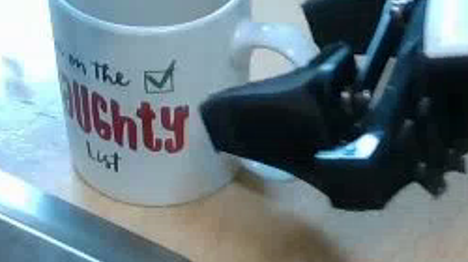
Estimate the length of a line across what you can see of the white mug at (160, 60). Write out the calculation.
True span ≈ 10.2 cm
Endpoints: (58, 76), (310, 38)
Span in the image = √((310 - 58)² + (76 - 38)²) = 255 px
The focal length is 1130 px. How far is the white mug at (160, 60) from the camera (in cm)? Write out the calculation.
Depth = focal length × true span / span in the image = 1130 × 10.2 / 255 = 45.2 cm
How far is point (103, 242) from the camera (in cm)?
39.7
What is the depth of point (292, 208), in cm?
49.3
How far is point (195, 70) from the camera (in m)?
0.438
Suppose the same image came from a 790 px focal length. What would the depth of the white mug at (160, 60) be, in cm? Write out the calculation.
Depth = focal length × true span / span in the image = 790 × 10.2 / 255 = 31.6 cm
